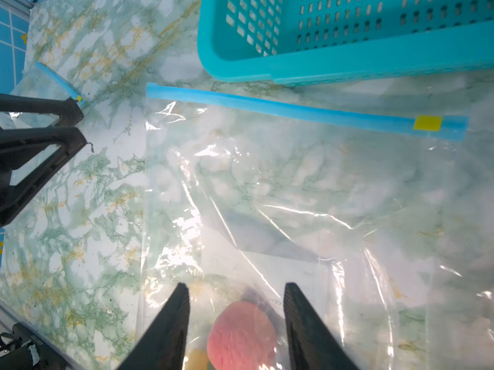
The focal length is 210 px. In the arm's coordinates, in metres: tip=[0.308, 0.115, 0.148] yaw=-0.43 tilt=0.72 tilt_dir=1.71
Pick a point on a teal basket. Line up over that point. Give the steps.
Teal basket: at (296, 35)
Spot straight below the gripper: (289, 244)
Gap right in the picture ≈ 0.014 m
Gap up in the picture ≈ 0.204 m
Picture right, in the arm's axes = (cos(yaw), sin(yaw)) = (cos(-0.43), sin(-0.43)) = (0.909, -0.417)
Picture up, in the arm's axes = (-sin(yaw), cos(yaw)) = (0.417, 0.909)
Move = gap right × picture right + gap up × picture up = 0.014 × (0.909, -0.417) + 0.204 × (0.417, 0.909) = (0.098, 0.180) m
New position = tip + move = (0.308, 0.115) + (0.098, 0.180) = (0.406, 0.295) m
Length of the move = √(0.098² + 0.180²) = 0.205 m
Lined up to begin with (within 0.02 m)? 0.205 ≥ 0.02, so no
